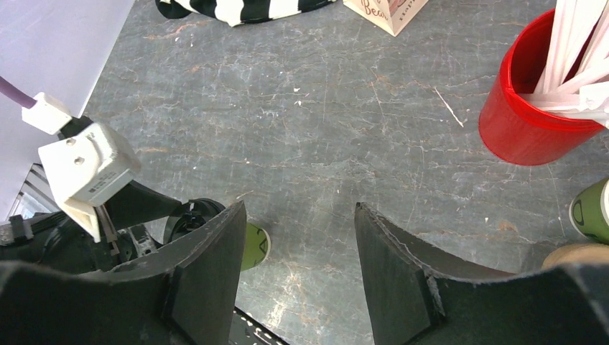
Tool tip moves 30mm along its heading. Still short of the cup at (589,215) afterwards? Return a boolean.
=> true
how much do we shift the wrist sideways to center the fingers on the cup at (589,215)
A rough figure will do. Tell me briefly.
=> About 273mm to the right.
